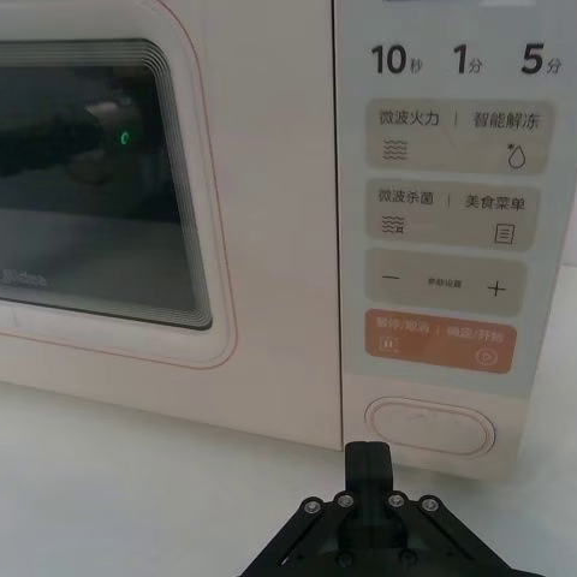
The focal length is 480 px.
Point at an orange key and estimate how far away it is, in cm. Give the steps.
Position in the image: (440, 340)
Opposite edges: (365, 331), (515, 350)
Size in pixels = sqrt((515 - 365)^2 + (350 - 331)^2) = 151 px
Physical size: about 6.0 cm
Distance from the camera = focal length * physical size / size in pixels = 480 * 6.0 / 151 = 19.1 cm
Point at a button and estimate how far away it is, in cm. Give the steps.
Position in the image: (428, 426)
Opposite edges: (366, 415), (494, 437)
Size in pixels = sqrt((494 - 366)^2 + (437 - 415)^2) = 130 px
Physical size: about 5.7 cm
Distance from the camera = focal length * physical size / size in pixels = 480 * 5.7 / 130 = 21.0 cm
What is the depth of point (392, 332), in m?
0.193
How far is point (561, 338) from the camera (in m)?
0.352
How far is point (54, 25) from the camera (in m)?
0.172
